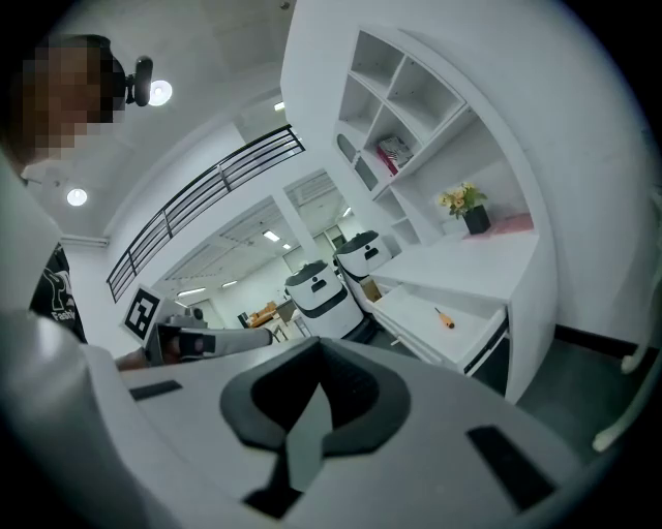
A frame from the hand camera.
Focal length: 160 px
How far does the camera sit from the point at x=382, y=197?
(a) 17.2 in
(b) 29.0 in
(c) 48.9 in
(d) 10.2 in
c

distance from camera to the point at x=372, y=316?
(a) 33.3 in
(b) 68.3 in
b

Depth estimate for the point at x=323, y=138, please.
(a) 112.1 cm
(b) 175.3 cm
b

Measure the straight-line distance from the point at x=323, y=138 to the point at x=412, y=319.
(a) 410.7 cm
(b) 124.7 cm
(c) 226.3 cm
c

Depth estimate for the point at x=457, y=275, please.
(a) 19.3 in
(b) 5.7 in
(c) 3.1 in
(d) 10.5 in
a

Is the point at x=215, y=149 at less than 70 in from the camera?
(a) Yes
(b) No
b

